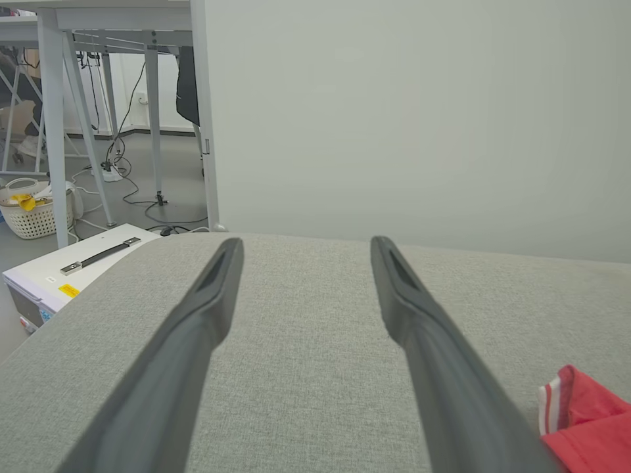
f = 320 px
> how far away is point <280, 58> from the camera in this shot
22.2 in
> Work out how far the garment near <616, 433> is from point <170, 196>.
61.5 in
> camera to the garment near <616, 433> distance pls
7.4 in
